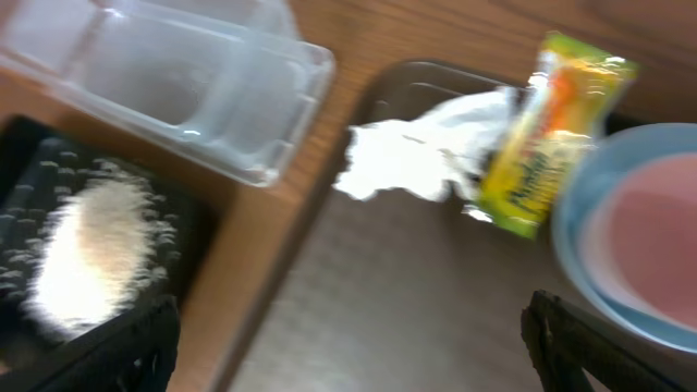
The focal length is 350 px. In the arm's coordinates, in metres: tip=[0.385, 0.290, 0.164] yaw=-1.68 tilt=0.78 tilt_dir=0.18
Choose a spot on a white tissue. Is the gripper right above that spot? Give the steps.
White tissue: at (419, 154)
Going straight down, the gripper lands at: (408, 314)
Gap right in the image ≈ 0.016 m
Gap up in the image ≈ 0.108 m
Image right, in the arm's axes = (cos(yaw), sin(yaw)) = (cos(-1.68), sin(-1.68)) = (-0.109, -0.994)
Image up, in the arm's axes = (-sin(yaw), cos(yaw)) = (0.994, -0.109)
Move = gap right · image right + gap up · image up = 0.016 · (-0.109, -0.994) + 0.108 · (0.994, -0.109) = (0.106, -0.028) m
Goal = tip + move = (0.385, 0.290) + (0.106, -0.028) = (0.491, 0.262) m
Distance to move = √(0.106² + (-0.028)²) = 0.110 m
Lined up (within 0.02 m)? 0.110 ≥ 0.02, so no
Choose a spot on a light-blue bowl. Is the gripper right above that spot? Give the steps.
Light-blue bowl: at (645, 143)
Going straight down, the gripper lands at: (408, 314)
Gap right in the image ≈ 0.143 m
Gap up in the image ≈ 0.094 m
Image right, in the arm's axes = (cos(yaw), sin(yaw)) = (cos(-1.68), sin(-1.68)) = (-0.109, -0.994)
Image up, in the arm's axes = (-sin(yaw), cos(yaw)) = (0.994, -0.109)
Move = gap right · image right + gap up · image up = 0.143 · (-0.109, -0.994) + 0.094 · (0.994, -0.109) = (0.078, -0.152) m
Goal = tip + move = (0.385, 0.290) + (0.078, -0.152) = (0.463, 0.138) m
Distance to move = √(0.078² + (-0.152)²) = 0.171 m
Lined up (within 0.02 m)? 0.171 ≥ 0.02, so no
